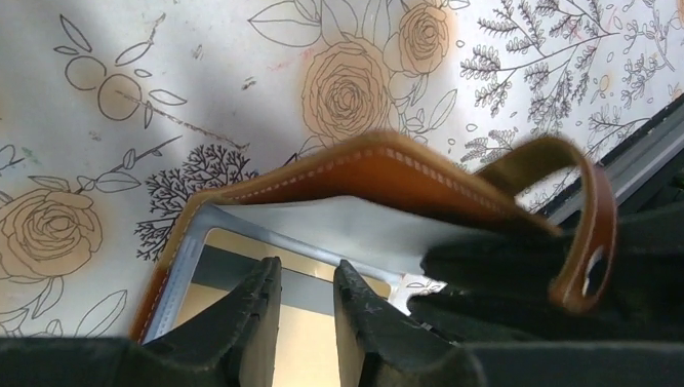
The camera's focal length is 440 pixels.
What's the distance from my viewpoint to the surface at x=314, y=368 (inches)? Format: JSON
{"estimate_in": 6.6}
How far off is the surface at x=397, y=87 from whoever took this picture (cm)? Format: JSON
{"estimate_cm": 17.4}
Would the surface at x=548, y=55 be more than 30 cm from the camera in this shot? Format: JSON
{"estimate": false}
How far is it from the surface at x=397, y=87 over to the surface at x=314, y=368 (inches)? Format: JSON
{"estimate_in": 4.4}
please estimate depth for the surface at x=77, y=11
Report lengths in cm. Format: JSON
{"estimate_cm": 11.0}
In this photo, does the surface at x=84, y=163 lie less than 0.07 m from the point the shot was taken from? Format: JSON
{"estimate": false}
